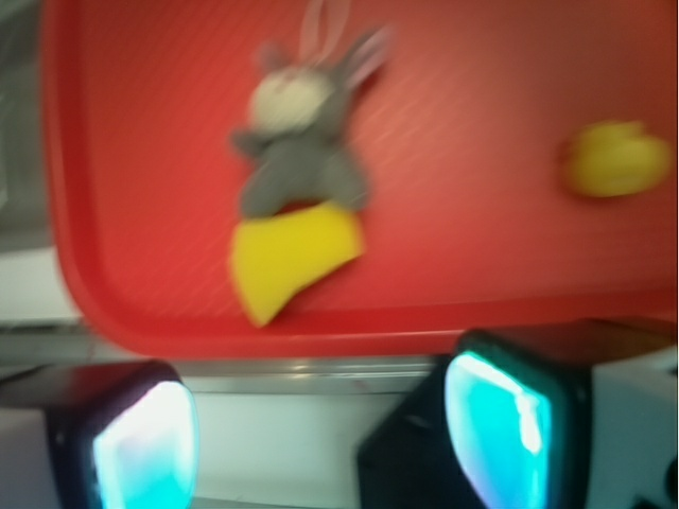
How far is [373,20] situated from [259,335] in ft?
0.54

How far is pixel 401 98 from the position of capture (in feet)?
0.55

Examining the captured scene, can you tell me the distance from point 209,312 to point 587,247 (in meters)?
0.19

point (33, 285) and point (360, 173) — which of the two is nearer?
point (360, 173)

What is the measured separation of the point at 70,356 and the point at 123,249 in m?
0.08

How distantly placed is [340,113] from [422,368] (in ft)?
0.42

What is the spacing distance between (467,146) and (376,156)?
4.3cm

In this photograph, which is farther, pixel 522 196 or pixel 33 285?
pixel 33 285

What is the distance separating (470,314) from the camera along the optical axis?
0.529 ft

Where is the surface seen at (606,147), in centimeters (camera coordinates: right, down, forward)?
(12.3, -4.8, 14.1)

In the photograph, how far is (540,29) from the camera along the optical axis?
15.5 cm

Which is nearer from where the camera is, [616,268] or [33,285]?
[616,268]

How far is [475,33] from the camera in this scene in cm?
15.9

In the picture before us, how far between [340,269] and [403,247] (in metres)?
0.03

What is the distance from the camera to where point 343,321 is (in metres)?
0.17

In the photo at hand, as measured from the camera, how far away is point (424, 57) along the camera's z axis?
0.16m

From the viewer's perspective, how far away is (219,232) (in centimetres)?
18.5

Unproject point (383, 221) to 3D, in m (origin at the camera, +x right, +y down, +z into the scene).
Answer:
(0.030, -0.019, 0.172)

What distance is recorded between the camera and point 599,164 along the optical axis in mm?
143

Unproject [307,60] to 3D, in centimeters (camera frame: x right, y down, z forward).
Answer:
(-0.8, -9.8, 17.0)

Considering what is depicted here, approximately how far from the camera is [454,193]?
0.17m
